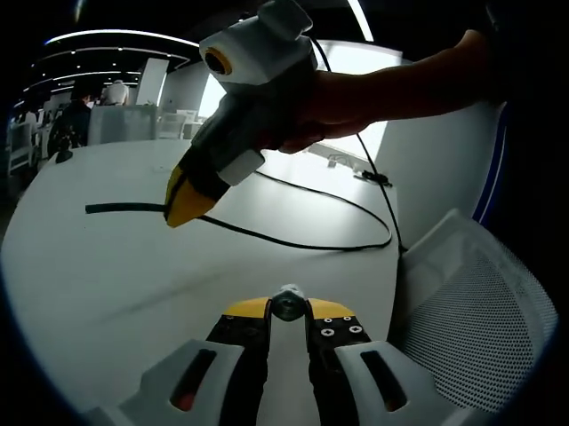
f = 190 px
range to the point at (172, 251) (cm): 20
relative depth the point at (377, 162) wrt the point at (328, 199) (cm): 166
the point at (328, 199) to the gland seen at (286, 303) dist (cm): 50
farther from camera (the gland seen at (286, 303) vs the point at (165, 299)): point at (165, 299)
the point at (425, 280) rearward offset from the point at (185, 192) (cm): 12
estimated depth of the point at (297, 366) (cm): 12
